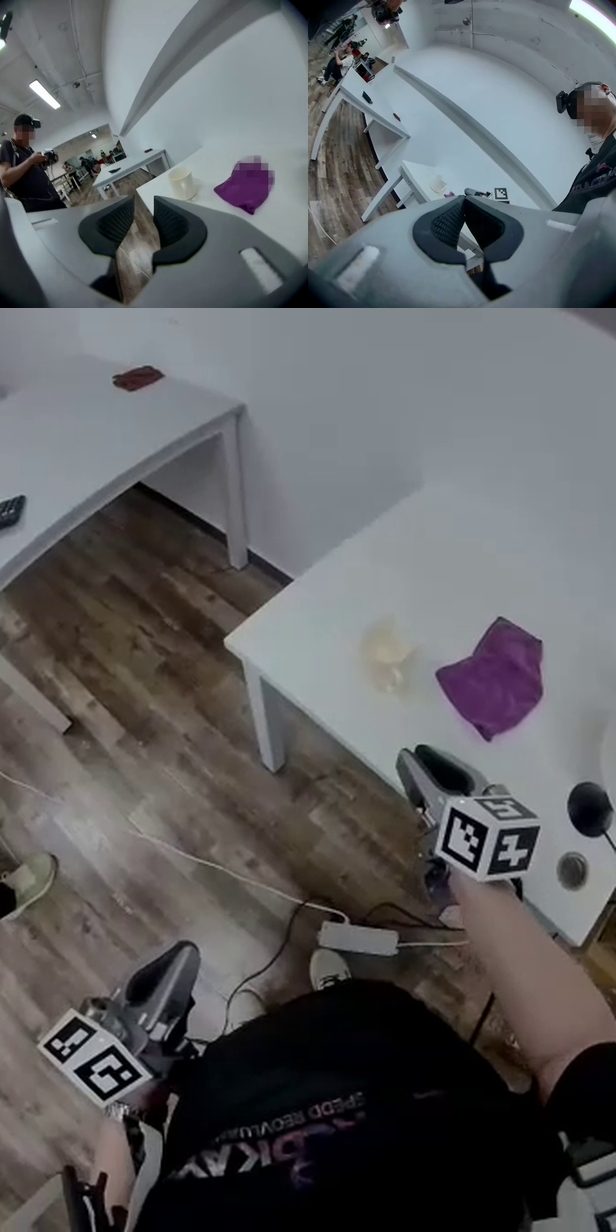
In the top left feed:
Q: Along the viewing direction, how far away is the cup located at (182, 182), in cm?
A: It's 26.5cm away.
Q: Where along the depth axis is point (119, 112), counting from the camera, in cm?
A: The depth is 177.0cm.
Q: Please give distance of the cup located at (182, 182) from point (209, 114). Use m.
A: Around 0.513m, point to point.
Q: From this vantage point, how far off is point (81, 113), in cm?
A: Point (81, 113) sits about 263.7cm away.
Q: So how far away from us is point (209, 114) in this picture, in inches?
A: Its depth is about 20.7in.
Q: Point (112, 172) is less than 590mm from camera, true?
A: No.
